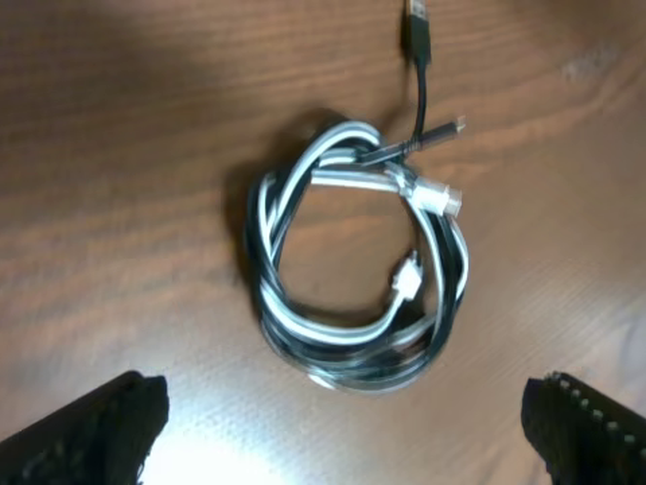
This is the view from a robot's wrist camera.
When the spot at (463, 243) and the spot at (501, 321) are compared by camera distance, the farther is the spot at (501, 321).
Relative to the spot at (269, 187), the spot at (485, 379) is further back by eight centimetres.
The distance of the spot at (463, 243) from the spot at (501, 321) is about eight centimetres.
